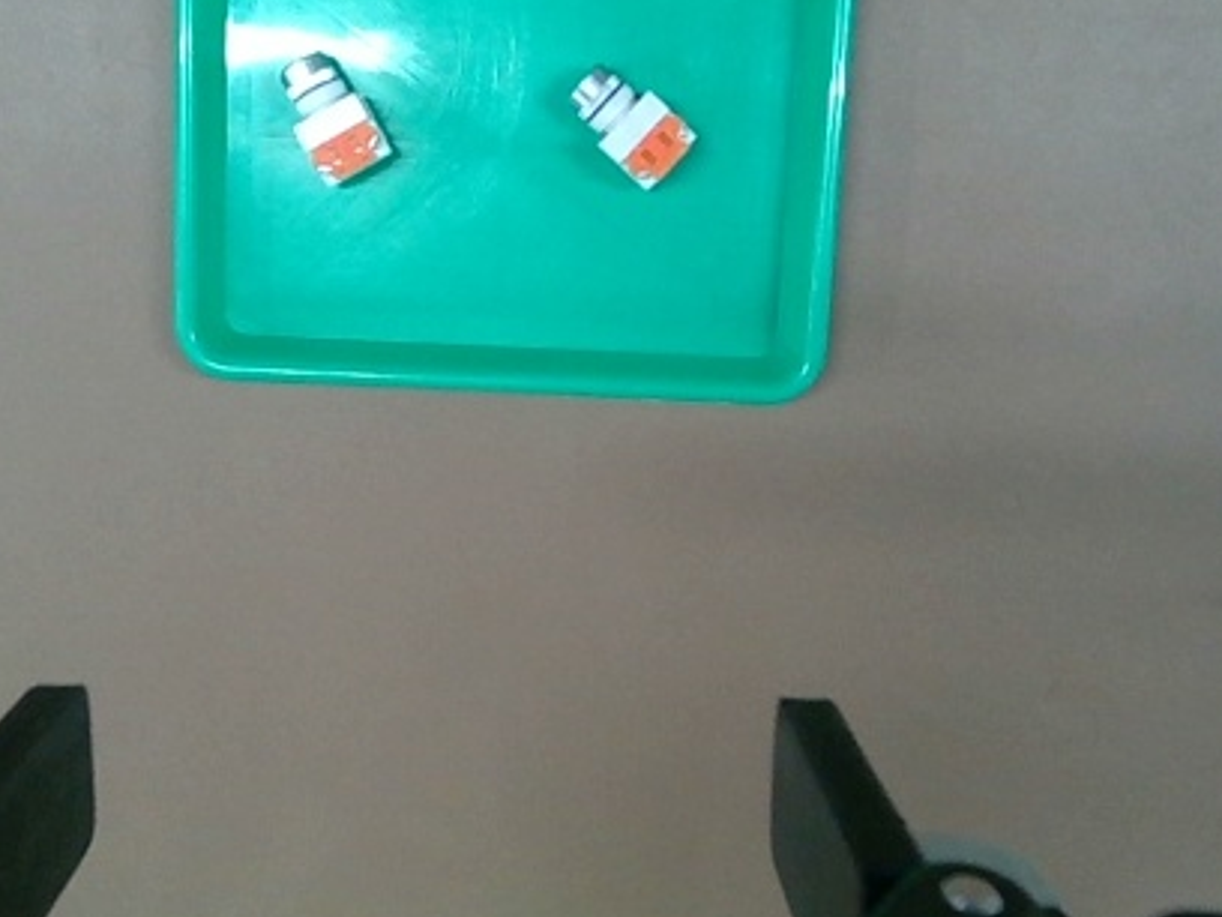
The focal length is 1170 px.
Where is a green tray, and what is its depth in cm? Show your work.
Pixel: (492, 262)
Opposite edges: (179, 126), (841, 151)
Size in the image = √((841 - 179)² + (151 - 126)²) = 662 px
True size ≈ 33.6 cm
Depth = focal length × true size / size in the image = 1170 × 33.6 / 662 = 59.4 cm
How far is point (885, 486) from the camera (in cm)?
63.6
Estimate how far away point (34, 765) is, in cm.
13.2
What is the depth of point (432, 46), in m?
0.601
